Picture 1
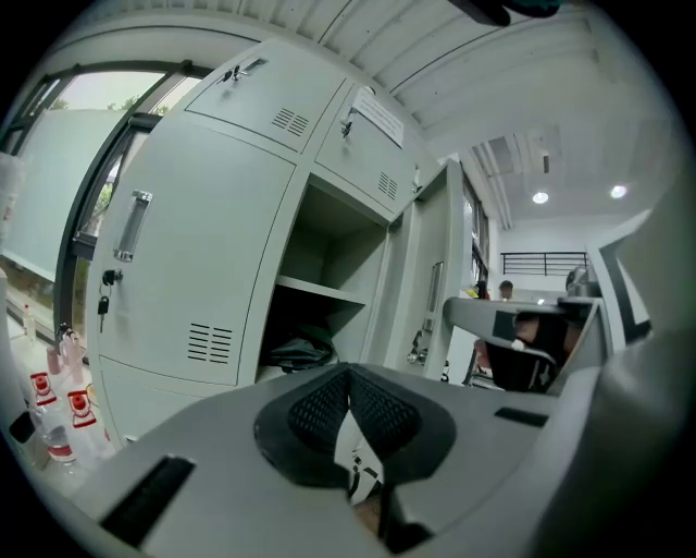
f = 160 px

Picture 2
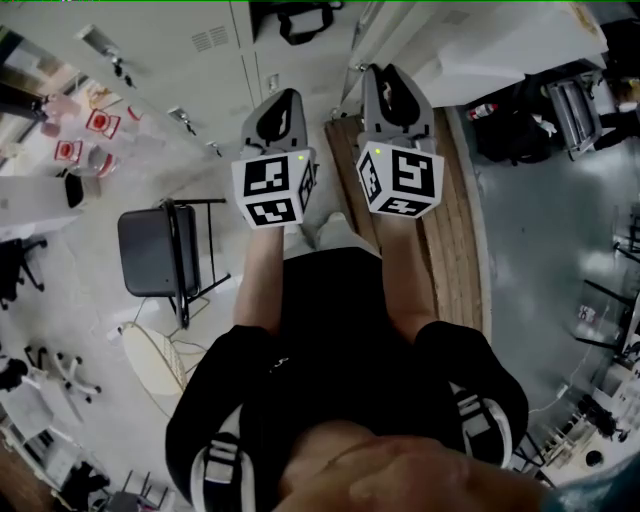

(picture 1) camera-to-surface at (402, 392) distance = 6.7 cm.
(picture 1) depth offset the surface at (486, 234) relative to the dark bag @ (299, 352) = 404.6 cm.
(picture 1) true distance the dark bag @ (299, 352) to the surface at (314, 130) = 52.7 cm.
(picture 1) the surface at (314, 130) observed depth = 29.5 cm.
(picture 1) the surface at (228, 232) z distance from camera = 22.4 cm.
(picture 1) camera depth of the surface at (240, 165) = 22.3 cm.
